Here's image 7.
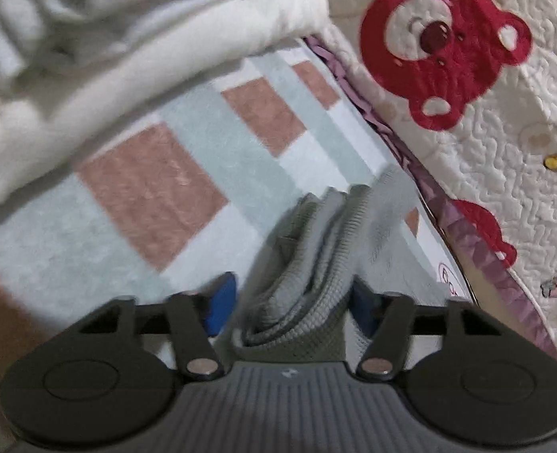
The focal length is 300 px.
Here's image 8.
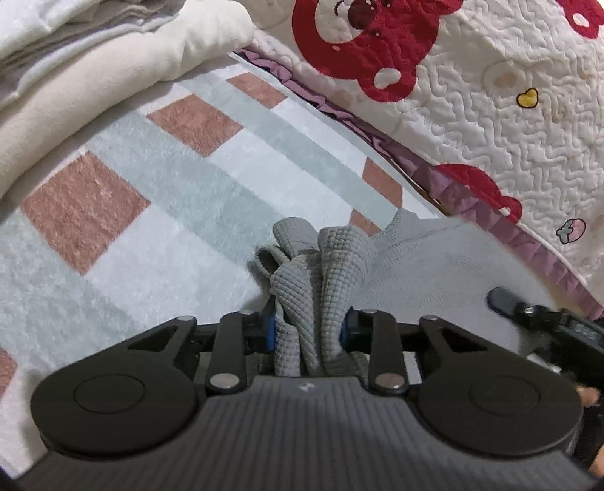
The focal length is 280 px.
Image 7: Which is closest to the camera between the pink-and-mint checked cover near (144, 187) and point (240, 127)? Looking at the pink-and-mint checked cover near (144, 187) and point (240, 127), the camera sits closer to the pink-and-mint checked cover near (144, 187).
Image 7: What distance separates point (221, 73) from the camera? The scene depth at point (221, 73) is 22.2 centimetres.
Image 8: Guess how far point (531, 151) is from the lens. The depth of point (531, 151) is 32.9 centimetres.
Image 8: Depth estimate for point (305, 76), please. The distance from the camera to point (305, 76) is 38.0 centimetres.
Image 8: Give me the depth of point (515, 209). The distance from the camera to point (515, 209) is 39.4 centimetres.
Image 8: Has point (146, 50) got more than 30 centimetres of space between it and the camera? no
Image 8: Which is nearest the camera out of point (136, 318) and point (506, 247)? Between point (136, 318) and point (506, 247), the lens is nearest to point (136, 318).
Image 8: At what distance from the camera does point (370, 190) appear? As far as I can tell, point (370, 190) is 32.8 centimetres from the camera.
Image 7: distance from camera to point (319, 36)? The distance from the camera to point (319, 36) is 37.0 centimetres.
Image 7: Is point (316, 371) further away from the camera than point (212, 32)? no
